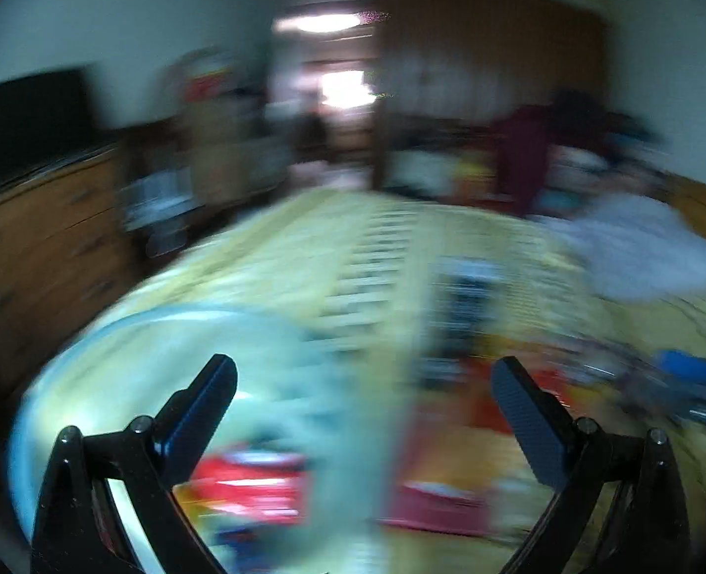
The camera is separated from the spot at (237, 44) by 1.74 meters.
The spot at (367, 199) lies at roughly 1.35 meters from the camera.
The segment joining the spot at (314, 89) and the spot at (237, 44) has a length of 0.92 meters.
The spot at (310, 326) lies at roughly 0.57 meters from the camera.
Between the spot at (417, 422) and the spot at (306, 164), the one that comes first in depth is the spot at (417, 422).
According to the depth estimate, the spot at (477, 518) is 0.27 meters from the camera.
